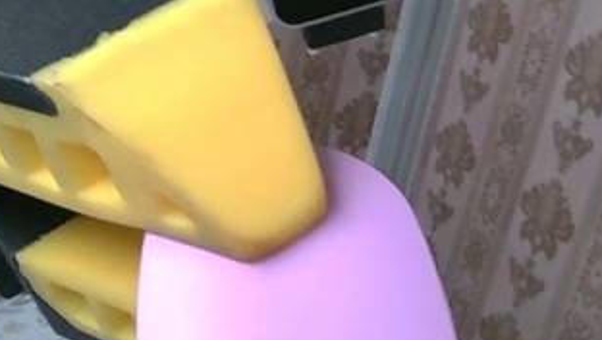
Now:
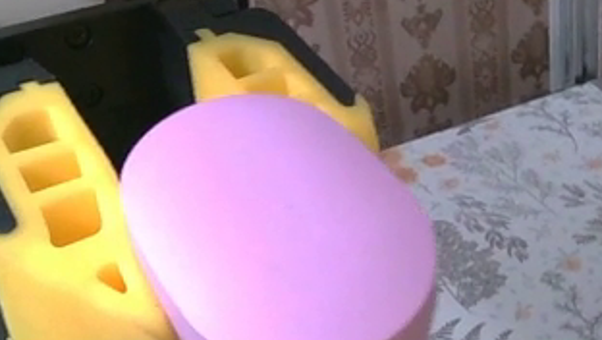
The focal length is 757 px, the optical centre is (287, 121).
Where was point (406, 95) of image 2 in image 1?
hidden
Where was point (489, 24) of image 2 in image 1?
hidden
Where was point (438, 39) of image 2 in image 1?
hidden
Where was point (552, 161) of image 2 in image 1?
out of view
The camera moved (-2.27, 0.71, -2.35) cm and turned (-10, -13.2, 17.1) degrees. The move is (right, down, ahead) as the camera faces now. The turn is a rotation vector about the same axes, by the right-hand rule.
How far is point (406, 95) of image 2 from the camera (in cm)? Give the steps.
In image 1: hidden, so can't triangulate
Depth by eye ≈ 84.8 cm
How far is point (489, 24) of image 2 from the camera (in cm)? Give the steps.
In image 1: hidden, so can't triangulate
Depth by eye ≈ 84.0 cm
